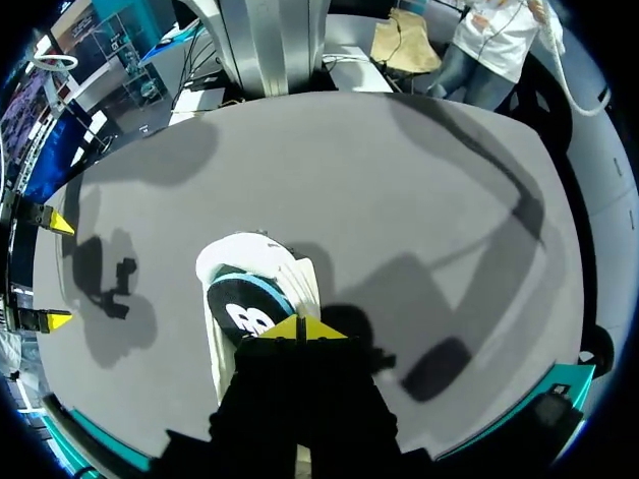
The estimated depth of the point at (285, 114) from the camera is 28.5 cm.
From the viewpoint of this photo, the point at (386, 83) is 62.6 cm away.
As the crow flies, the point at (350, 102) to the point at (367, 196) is 17.8 cm.
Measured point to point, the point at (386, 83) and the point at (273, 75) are 42.6 cm apart.
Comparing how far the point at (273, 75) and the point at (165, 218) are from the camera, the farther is the point at (273, 75).
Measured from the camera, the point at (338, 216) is 24.3 cm away.
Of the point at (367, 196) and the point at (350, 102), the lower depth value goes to the point at (367, 196).
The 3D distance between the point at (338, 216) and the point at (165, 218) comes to 22.9 cm.
